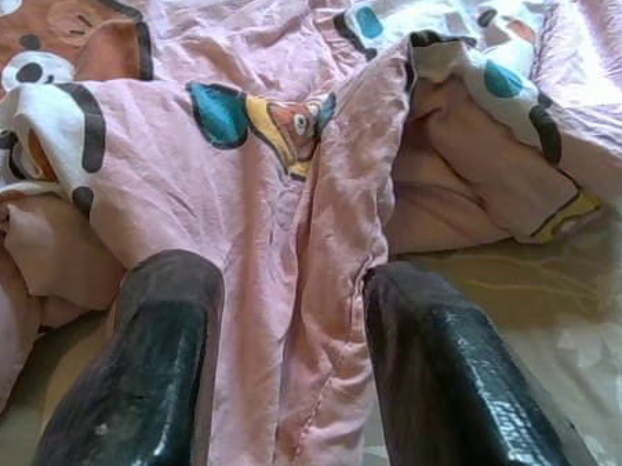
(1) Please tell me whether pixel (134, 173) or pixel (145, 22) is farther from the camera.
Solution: pixel (145, 22)
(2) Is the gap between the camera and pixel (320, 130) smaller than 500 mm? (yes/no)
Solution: yes
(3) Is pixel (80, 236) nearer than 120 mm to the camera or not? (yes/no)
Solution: no
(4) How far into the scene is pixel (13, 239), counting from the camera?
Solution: approx. 260 mm
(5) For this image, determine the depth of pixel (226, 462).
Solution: approx. 263 mm
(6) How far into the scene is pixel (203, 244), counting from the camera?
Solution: approx. 280 mm
